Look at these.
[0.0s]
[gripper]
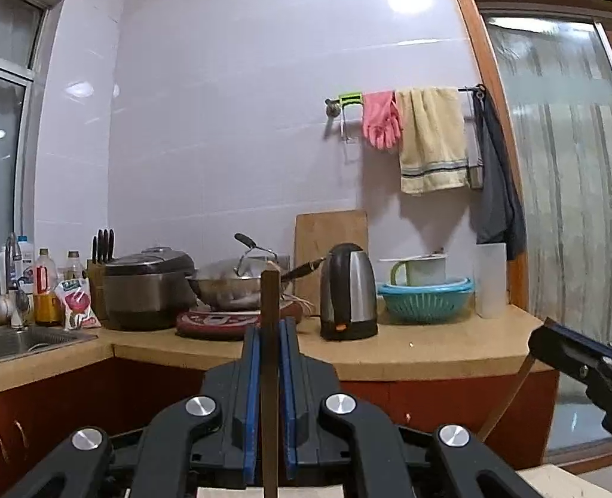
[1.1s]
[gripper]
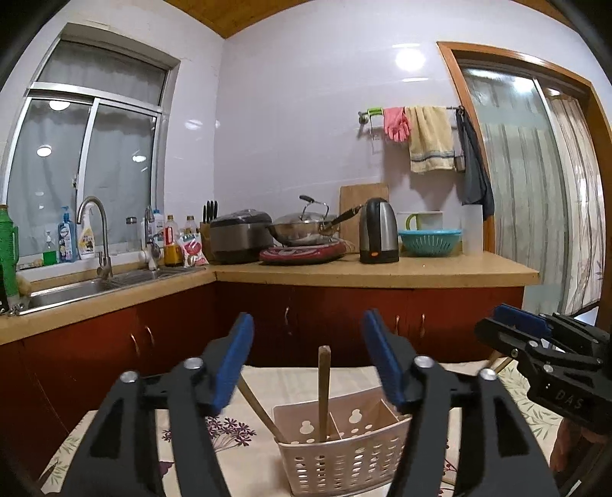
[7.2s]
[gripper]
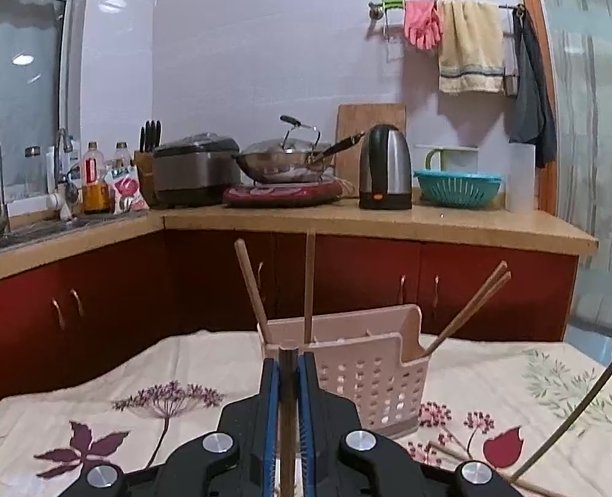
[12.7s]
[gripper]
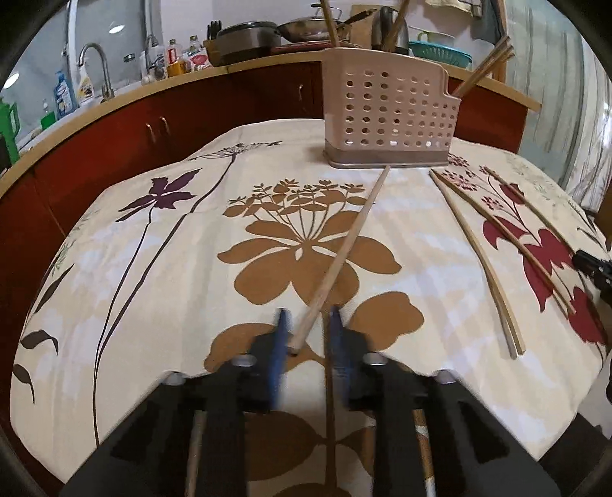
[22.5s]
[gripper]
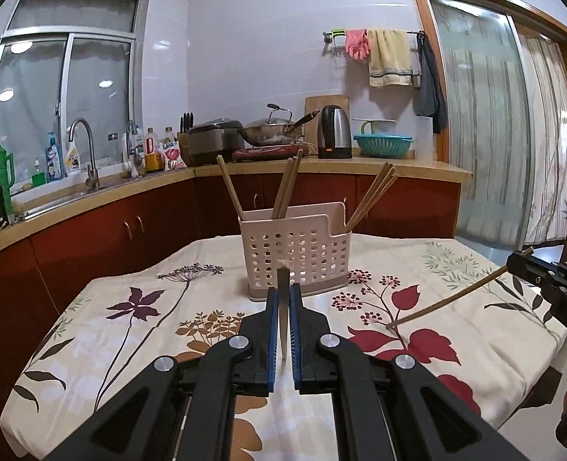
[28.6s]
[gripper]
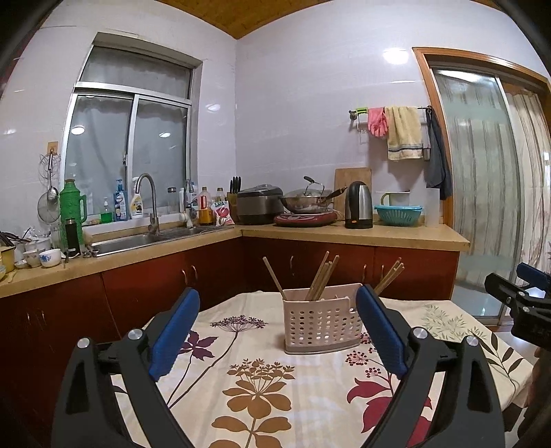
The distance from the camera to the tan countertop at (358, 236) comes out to 0.82 m.
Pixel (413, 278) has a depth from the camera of 0.71 m.
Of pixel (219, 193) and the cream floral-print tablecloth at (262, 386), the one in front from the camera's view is the cream floral-print tablecloth at (262, 386).
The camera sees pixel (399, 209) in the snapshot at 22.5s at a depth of 0.76 m.
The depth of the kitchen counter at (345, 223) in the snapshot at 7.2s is 0.84 m.
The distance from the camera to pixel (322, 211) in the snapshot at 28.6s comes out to 1.18 m.
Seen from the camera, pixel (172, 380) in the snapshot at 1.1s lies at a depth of 0.07 m.
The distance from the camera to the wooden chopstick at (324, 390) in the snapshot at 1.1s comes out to 0.13 m.
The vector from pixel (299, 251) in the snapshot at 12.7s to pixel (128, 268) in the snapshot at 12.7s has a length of 0.16 m.
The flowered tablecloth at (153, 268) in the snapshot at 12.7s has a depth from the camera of 0.17 m.
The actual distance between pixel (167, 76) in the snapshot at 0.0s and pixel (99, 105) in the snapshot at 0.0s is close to 0.39 m.
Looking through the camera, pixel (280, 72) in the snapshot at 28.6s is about 1.47 m away.
